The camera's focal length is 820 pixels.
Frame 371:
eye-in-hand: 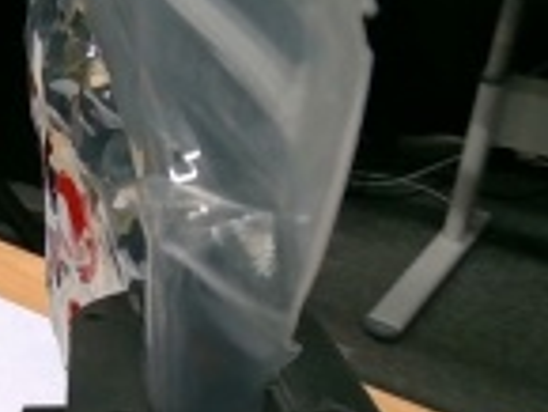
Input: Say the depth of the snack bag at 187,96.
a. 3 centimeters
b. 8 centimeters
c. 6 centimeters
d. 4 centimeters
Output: b
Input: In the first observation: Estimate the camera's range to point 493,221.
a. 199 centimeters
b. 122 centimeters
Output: a
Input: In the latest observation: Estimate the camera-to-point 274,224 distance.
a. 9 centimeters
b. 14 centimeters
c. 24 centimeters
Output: a
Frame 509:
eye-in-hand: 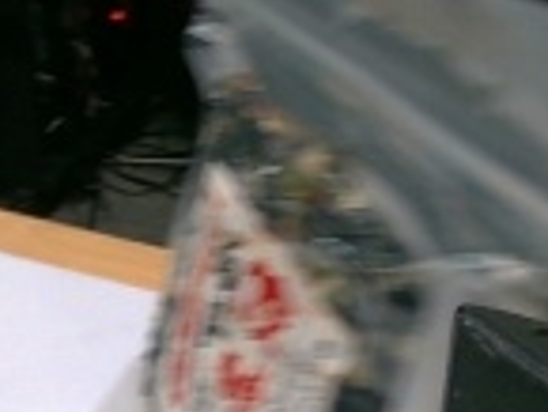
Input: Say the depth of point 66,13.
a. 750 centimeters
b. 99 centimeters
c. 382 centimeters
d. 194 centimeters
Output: d
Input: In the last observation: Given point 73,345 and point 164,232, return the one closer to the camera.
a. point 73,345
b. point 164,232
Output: a
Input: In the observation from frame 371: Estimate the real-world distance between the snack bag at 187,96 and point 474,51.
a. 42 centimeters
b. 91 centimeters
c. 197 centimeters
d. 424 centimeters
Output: c
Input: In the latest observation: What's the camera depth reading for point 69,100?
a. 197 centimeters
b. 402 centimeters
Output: a
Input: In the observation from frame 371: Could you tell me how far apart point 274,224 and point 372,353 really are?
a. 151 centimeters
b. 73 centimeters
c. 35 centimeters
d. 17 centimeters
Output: a
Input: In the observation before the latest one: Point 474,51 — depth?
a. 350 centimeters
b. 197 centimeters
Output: b
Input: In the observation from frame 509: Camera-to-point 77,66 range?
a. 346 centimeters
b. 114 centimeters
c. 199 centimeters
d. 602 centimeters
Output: c
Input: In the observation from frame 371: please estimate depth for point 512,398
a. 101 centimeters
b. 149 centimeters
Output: b
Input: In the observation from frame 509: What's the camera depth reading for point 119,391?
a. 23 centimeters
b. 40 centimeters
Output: b
